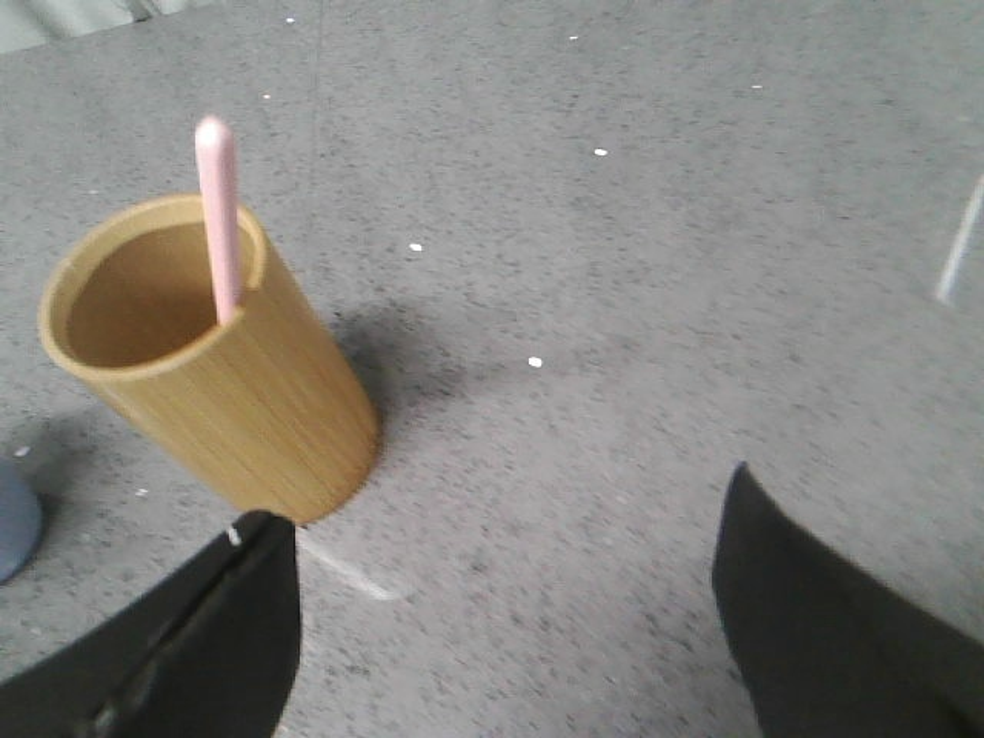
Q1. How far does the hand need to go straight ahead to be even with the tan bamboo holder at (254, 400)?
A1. About 148 mm.

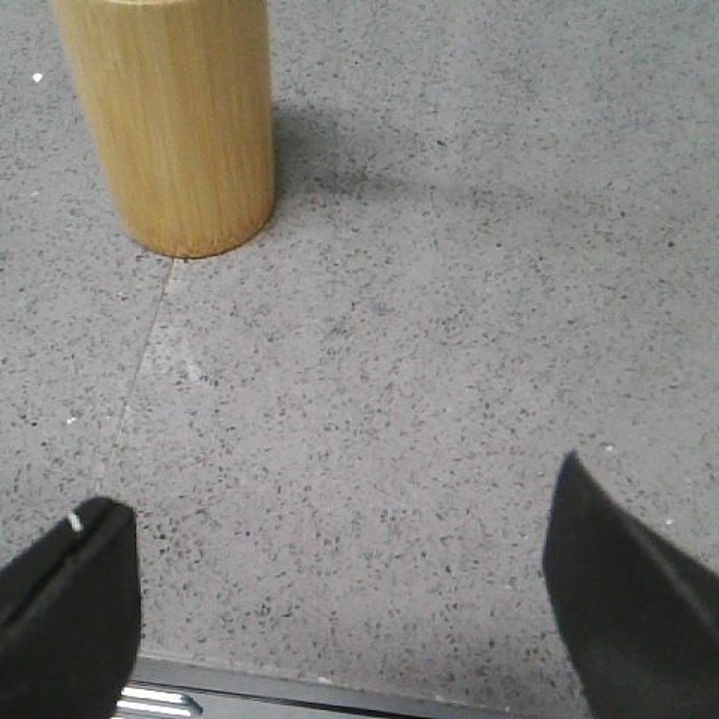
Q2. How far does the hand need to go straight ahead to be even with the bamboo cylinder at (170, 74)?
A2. About 187 mm.

